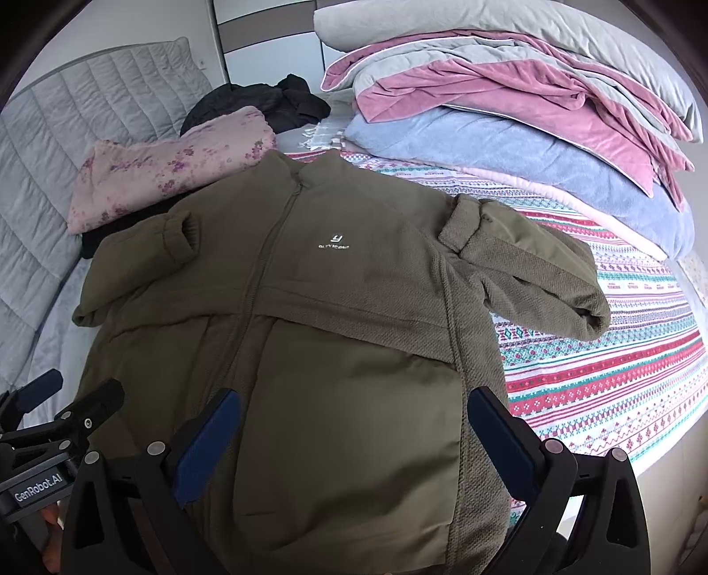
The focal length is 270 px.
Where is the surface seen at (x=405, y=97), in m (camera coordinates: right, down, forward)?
(0.098, -0.403, 0.396)

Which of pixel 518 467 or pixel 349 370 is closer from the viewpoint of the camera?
pixel 518 467

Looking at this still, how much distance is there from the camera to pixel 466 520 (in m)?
0.163

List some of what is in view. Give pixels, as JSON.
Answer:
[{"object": "patterned sheet", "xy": [620, 381]}]

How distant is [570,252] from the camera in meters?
0.301

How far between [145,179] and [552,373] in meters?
0.752

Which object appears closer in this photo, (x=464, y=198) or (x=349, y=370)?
(x=349, y=370)

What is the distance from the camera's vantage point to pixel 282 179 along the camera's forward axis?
0.450m

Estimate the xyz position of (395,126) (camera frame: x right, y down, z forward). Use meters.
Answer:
(0.083, -0.367, 0.451)

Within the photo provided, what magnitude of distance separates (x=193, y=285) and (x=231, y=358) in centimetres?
14.1

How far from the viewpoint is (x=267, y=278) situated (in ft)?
1.077

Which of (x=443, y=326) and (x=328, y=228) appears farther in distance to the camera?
(x=328, y=228)

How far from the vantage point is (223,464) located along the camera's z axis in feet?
0.677

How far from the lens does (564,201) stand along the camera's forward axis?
1.343ft

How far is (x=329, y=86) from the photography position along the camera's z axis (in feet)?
1.532

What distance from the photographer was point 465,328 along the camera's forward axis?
27.2 centimetres

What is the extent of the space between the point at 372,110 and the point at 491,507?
24.42 inches

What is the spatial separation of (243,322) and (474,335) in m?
0.254
